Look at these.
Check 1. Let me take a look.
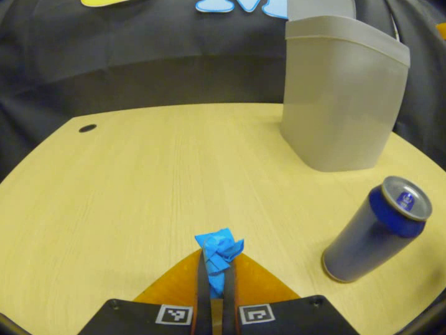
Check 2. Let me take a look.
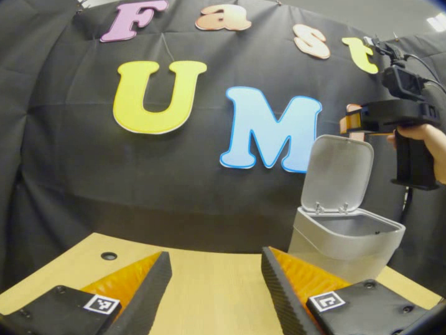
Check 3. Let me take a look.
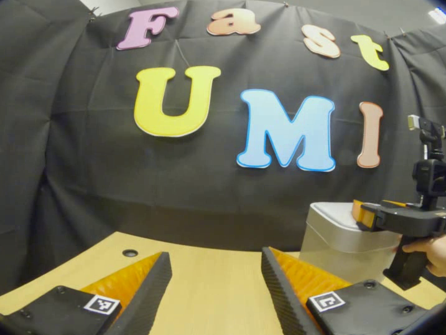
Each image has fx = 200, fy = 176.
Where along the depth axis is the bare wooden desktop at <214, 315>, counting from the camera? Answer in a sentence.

In this image, the depth of the bare wooden desktop at <214, 315> is roughly 35.6cm.

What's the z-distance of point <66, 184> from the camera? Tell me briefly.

The range from the camera to point <66, 184> is 70.6cm.

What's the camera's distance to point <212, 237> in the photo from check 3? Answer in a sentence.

From where the picture was taken, point <212, 237> in the photo from check 3 is about 76.9cm away.

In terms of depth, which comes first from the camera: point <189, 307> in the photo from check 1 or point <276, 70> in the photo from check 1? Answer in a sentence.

Depth-wise, of point <189, 307> in the photo from check 1 and point <276, 70> in the photo from check 1, the nearer is point <189, 307> in the photo from check 1.

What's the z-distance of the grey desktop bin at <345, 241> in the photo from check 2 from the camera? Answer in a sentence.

The distance between the lens and the grey desktop bin at <345, 241> in the photo from check 2 is 26.3cm.

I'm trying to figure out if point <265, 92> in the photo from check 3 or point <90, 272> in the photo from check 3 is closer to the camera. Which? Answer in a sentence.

Depth-wise, of point <265, 92> in the photo from check 3 and point <90, 272> in the photo from check 3, the nearer is point <90, 272> in the photo from check 3.

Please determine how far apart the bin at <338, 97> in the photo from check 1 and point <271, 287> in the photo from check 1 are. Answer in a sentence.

The bin at <338, 97> in the photo from check 1 and point <271, 287> in the photo from check 1 sit about 28.0cm from each other.

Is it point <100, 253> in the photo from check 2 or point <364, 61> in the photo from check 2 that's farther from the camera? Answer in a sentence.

Of the two, point <100, 253> in the photo from check 2 and point <364, 61> in the photo from check 2, the farther is point <364, 61> in the photo from check 2.

